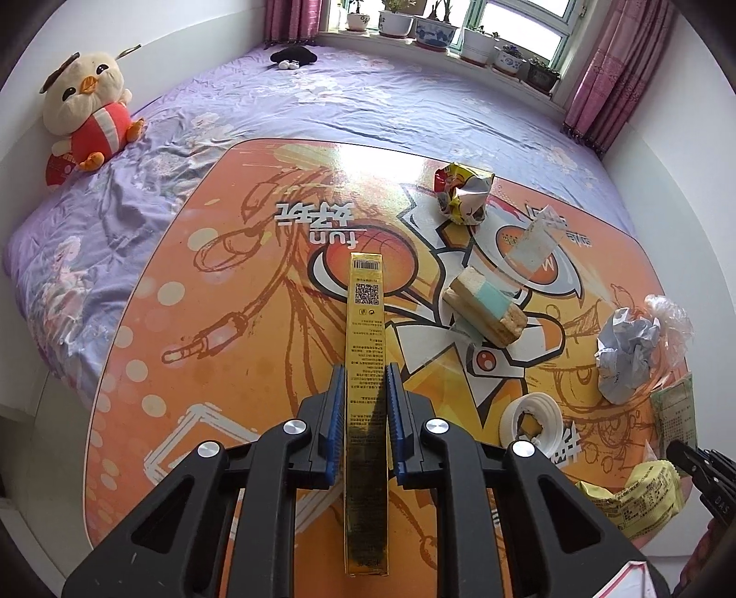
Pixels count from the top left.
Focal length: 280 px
Prompt: What depth does the camera see the spot at pixel (308,384) at? Give it in m. Just the number.
Response: 0.130

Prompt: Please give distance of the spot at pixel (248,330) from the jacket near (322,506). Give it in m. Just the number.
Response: jacket not visible

Prompt: Is a long gold box visible? Write 1 for yes and 0 for no.
Response: 1

Prompt: Find the orange cartoon-printed table and give the pixel.
Response: (193,295)

